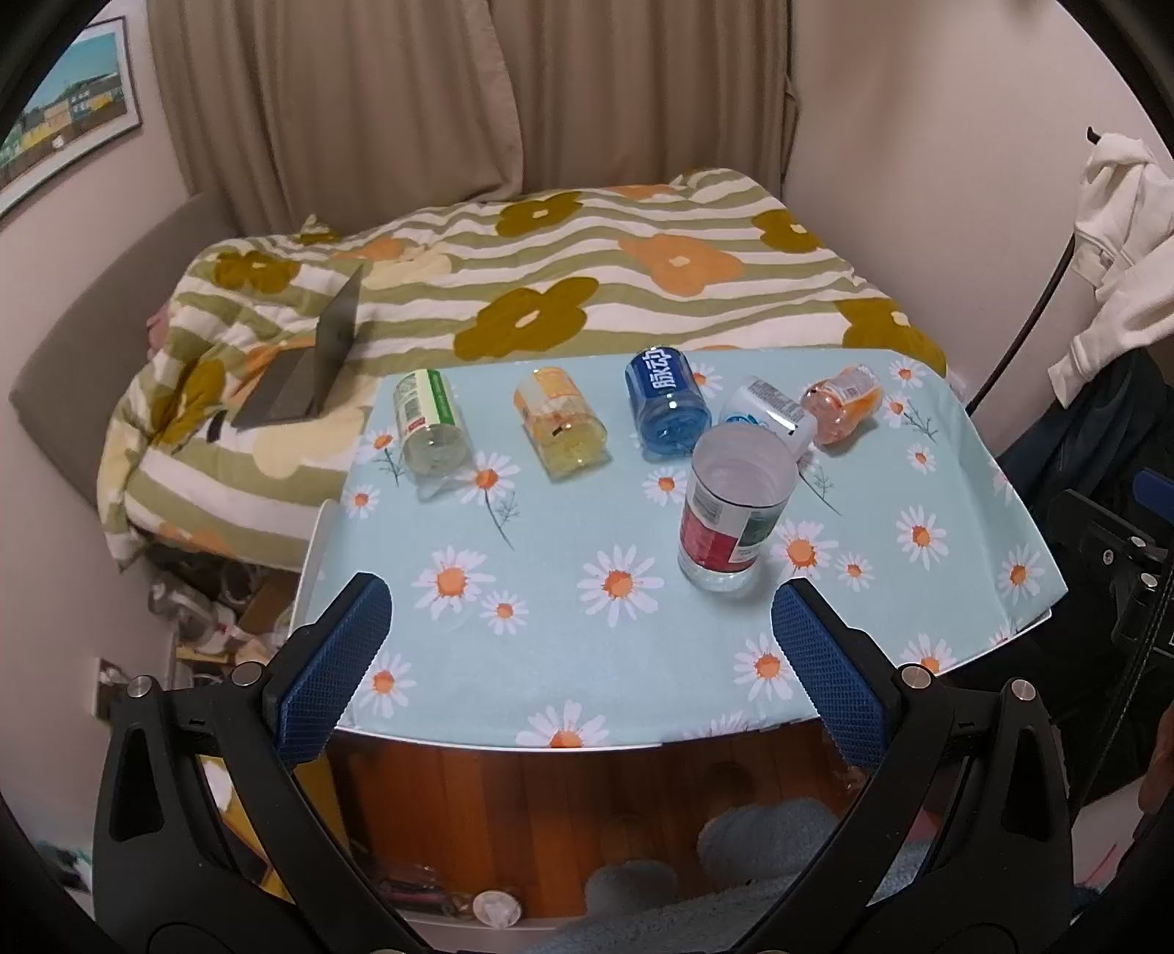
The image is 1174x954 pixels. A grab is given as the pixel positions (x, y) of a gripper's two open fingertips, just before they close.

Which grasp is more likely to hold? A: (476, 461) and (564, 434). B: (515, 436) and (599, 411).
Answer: B

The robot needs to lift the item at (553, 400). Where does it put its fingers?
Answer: [[515, 446], [594, 400]]

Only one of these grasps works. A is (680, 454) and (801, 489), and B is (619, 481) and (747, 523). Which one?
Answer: A

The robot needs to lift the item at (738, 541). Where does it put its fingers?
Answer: [[674, 469], [797, 514]]

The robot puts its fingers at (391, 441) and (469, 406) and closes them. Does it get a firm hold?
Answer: Yes

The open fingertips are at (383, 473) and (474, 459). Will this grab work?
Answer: No

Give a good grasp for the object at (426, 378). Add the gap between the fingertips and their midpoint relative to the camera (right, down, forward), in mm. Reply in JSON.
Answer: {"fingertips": [[392, 437], [469, 410]], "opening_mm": 79, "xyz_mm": [-145, -24, 408]}

